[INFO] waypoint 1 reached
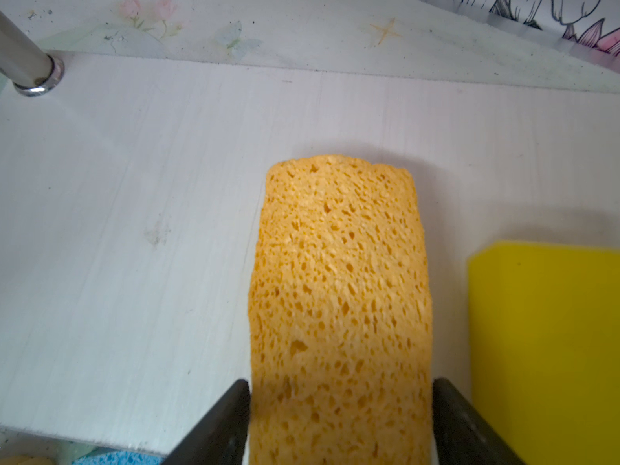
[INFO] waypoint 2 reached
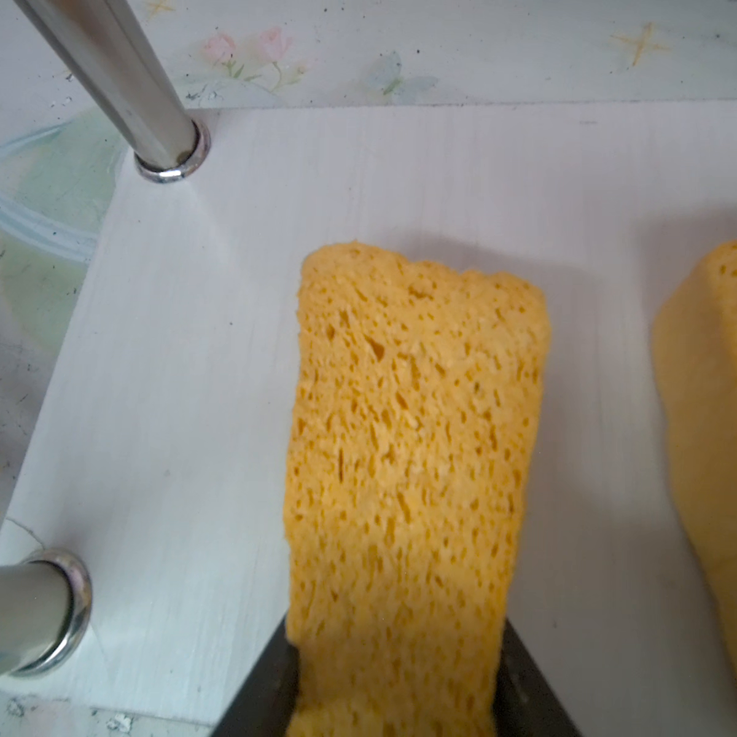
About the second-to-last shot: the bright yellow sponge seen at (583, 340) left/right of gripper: right
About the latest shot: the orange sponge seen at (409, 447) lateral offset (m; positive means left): -0.004
